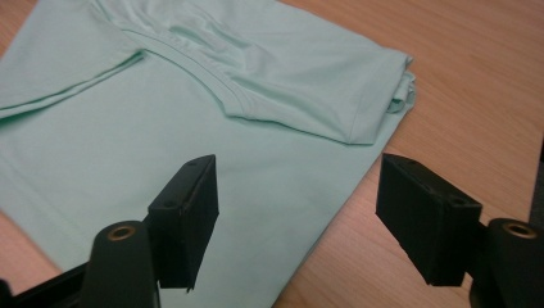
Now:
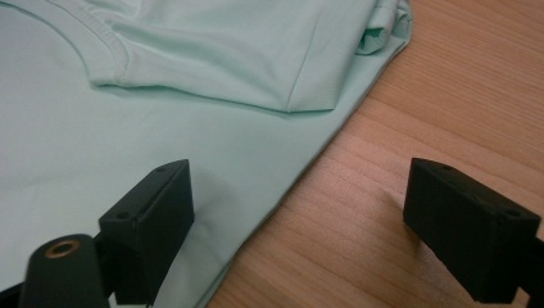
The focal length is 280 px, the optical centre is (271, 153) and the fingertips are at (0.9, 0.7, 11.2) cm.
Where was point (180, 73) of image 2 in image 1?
[283, 115]
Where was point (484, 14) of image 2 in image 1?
[455, 99]
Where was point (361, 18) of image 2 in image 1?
[390, 92]
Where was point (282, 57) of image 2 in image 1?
[343, 110]
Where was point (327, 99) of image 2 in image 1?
[371, 138]
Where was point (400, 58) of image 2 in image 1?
[407, 121]
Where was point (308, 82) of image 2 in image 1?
[360, 127]
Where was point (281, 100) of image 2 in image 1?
[345, 136]
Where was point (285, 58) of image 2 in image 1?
[345, 111]
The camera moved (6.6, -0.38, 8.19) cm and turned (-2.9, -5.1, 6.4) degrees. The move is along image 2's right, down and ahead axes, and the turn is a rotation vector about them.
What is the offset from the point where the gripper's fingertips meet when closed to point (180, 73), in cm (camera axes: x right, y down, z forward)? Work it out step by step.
In image 1: (283, 115)
Lens distortion: small
With the camera's turn undone = (283, 115) rotated by (2.9, 5.1, -6.4) degrees = (303, 98)
Disparity in x = 303 - 180 = 123 px
Pixels from centre = 303 - 271 = 32 px
Depth = (focal length * move right - pixels from centre * move ahead) / disparity = (280 * 6.6 - 32 * 8.19) / 123 = (1848 - 262.08) / 123 = 1585.92 / 123 = 12.9 cm
Right of the camera = (x - centre x) * depth / focal length = (180 - 271) * 12.9 / 280 = -4.2 cm
Down from the camera = (y - centre y) * depth / focal length = (73 - 153) * 12.9 / 280 = -3.7 cm
Offset = (right, down, depth) - fingertips = (-4.2, -3.7, 12.9) - (0.9, 0.7, 11.2) = (-5.1, -4.4, 1.7) cm
Is that point where the fingertips would close? no
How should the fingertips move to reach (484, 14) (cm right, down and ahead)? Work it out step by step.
In image 1: (455, 99)
Lens distortion: small
With the camera's turn undone = (455, 99) rotated by (2.9, 5.1, -6.4) degrees = (487, 57)
Disparity in y = 57 - 14 = 43 px
Pixels from centre = 57 - 153 = -96 px
Depth = (focal length * move down - pixels from centre * move ahead) / disparity = (280 * (-0.38) - (-96) * 8.19) / 43 = (-106.4 - (-786.24)) / 43 = 679.84 / 43 = 15.8 cm
Right of the camera = (x - centre x) * depth / focal length = (484 - 271) * 15.8 / 280 = 12.0 cm
Down from the camera = (y - centre y) * depth / focal length = (14 - 153) * 15.8 / 280 = -7.8 cm
Offset = (right, down, depth) - fingertips = (12.0, -7.8, 15.8) - (0.9, 0.7, 11.2) = (11.1, -8.5, 4.6) cm
Is that point where the fingertips would close? no
